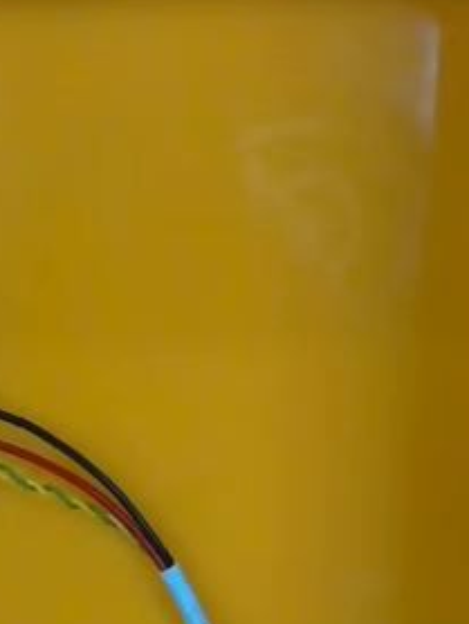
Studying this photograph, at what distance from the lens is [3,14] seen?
6.81 inches

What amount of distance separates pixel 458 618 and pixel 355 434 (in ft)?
0.164

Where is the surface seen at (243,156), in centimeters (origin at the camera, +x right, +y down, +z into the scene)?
(0.1, -3.0, 18.4)

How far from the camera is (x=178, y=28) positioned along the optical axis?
180mm

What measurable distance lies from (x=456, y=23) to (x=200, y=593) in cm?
12.7

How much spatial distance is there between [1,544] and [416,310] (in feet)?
0.327

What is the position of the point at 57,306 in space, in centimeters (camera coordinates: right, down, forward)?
(-3.6, -0.1, 17.8)

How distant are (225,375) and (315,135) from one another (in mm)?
51

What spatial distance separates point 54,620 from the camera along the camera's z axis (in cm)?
18.2

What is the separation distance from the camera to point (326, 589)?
7.61 inches

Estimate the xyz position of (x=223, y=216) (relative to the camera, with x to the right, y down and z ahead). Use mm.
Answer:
(-3, -19, 184)

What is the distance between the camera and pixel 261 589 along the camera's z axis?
0.191 metres

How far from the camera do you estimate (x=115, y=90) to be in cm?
17.8

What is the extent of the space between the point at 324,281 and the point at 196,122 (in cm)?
4.1

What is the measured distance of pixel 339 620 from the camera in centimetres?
19.4

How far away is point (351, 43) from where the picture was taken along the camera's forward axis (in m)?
0.186

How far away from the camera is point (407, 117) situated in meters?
0.189

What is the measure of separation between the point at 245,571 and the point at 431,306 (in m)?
0.068
